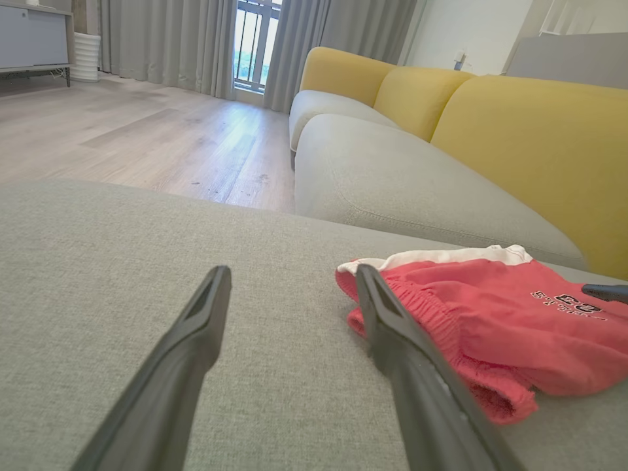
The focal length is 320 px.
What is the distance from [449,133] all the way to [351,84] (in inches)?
54.44

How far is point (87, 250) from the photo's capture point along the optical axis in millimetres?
234

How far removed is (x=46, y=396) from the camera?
0.14 m

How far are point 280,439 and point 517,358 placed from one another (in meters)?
0.14

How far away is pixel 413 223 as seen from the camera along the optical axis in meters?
0.59

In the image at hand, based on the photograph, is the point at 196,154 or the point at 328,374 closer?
the point at 328,374

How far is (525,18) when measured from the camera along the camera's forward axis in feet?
5.13

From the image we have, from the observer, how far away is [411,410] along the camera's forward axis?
0.07 m

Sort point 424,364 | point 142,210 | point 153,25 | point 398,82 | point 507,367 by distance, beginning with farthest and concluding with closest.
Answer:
point 153,25 → point 398,82 → point 142,210 → point 507,367 → point 424,364

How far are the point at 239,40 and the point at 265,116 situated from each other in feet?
3.21

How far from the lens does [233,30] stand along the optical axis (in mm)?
3107

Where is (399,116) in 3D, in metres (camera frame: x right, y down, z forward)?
(0.520, -0.728, 2.028)

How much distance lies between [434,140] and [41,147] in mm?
1737

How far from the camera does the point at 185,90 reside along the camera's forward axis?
3211 mm

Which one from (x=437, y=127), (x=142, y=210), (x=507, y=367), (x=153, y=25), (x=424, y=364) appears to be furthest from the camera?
(x=153, y=25)

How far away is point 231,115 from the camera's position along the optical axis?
2663 mm

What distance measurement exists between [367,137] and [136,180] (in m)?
0.87

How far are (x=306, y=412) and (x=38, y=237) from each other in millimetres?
245

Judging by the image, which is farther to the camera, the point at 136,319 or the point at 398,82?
the point at 398,82

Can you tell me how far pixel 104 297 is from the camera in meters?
0.20

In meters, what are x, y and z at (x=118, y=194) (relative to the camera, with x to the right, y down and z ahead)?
(-0.217, -0.046, 0.342)

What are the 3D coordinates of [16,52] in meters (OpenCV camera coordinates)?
(-1.723, -1.071, 1.702)

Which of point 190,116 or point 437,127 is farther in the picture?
point 190,116
